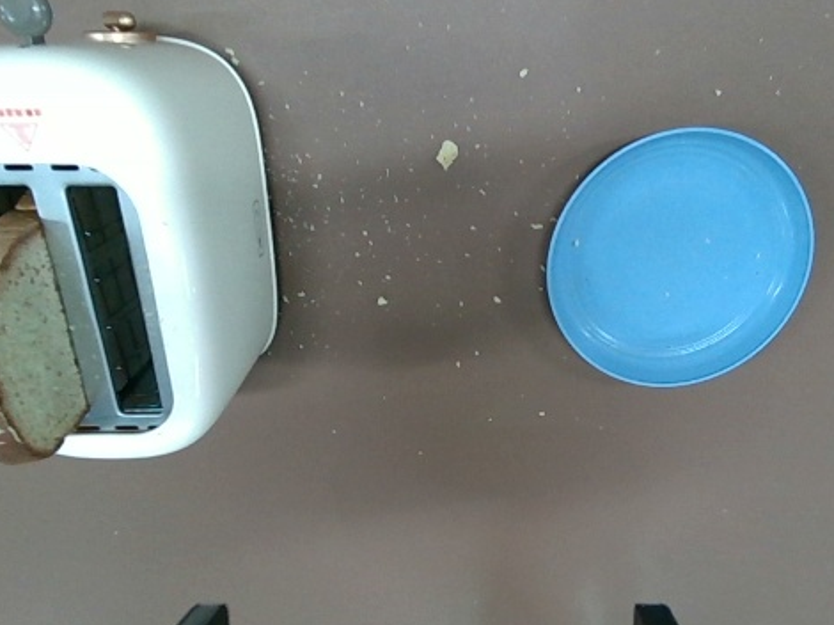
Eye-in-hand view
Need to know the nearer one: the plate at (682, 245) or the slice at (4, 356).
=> slice
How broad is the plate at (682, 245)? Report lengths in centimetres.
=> 19.9
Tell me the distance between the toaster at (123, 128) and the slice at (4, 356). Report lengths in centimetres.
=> 11.8
